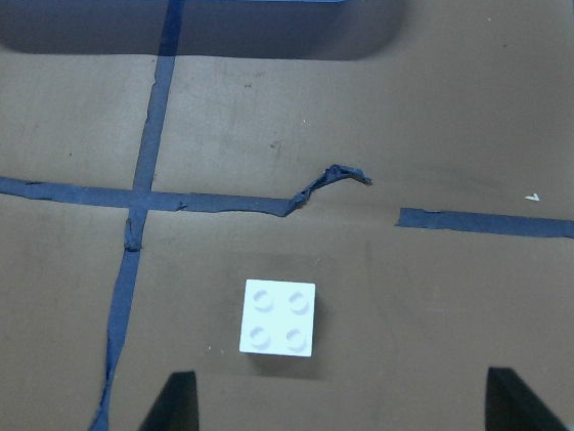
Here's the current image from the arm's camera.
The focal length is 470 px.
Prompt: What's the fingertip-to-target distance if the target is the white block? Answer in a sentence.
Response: The white block is located 2.4 inches from the end effector's fingertips.

